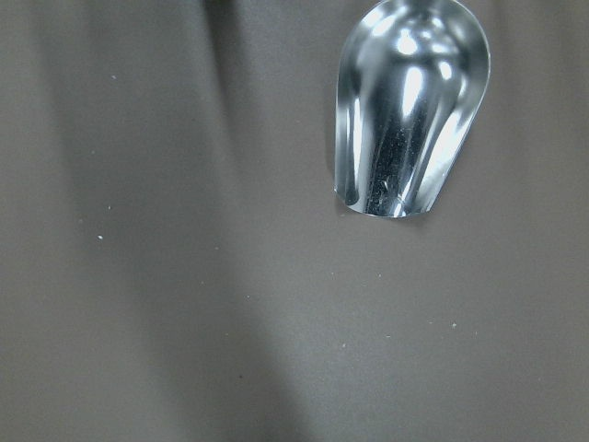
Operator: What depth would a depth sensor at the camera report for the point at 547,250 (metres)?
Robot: Its depth is about 0.319 m.
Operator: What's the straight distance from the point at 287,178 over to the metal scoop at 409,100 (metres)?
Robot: My estimate is 0.101 m.
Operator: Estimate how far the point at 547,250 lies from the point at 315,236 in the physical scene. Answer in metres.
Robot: Straight line: 0.175 m.
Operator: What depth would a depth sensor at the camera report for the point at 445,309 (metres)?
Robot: Its depth is about 0.323 m.
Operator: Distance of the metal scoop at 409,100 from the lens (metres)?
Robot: Around 0.285 m.
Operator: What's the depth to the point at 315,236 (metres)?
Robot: 0.319 m from the camera.
